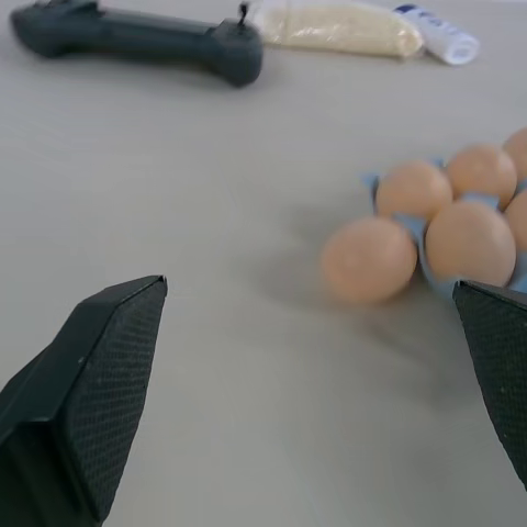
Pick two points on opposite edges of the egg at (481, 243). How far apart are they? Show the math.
Physical span ≈ 3.6 cm
Edges: (426, 237), (514, 247)
Span in pixels = √((514 - 426)² + (247 - 237)²) = 89 px
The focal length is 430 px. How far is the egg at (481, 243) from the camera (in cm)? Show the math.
Depth = focal length × physical span / span in pixels = 430 × 3.6 / 89 = 17.4 cm
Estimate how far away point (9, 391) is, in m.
0.06
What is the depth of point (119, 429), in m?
0.07
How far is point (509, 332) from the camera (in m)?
0.08
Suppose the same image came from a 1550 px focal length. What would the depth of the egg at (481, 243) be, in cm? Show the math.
Depth = focal length × physical span / span in pixels = 1550 × 3.6 / 89 = 62.7 cm
